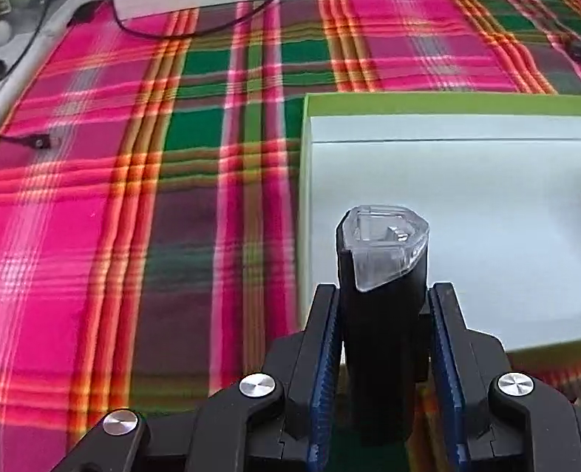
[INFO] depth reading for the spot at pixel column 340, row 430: 17 cm.
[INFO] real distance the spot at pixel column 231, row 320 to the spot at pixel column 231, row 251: 4 cm.
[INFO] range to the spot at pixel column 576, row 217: 21 cm.
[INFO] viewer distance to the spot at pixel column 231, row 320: 20 cm.
